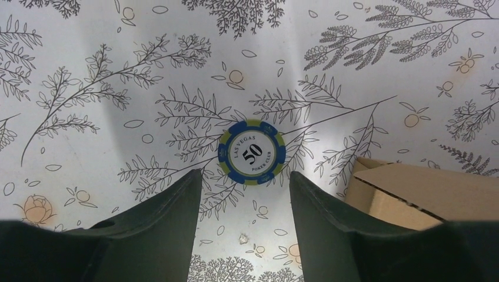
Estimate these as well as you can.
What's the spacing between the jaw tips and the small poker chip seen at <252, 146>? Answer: 1.7 cm
